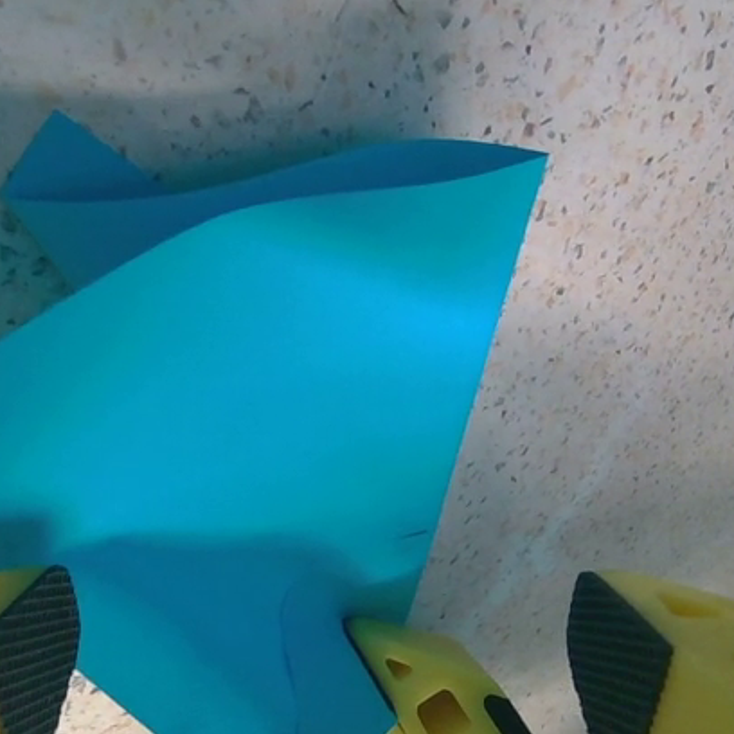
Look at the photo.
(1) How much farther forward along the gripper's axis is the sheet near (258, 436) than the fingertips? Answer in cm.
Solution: approx. 3.4 cm
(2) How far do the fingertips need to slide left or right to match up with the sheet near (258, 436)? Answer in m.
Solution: left: 0.011 m
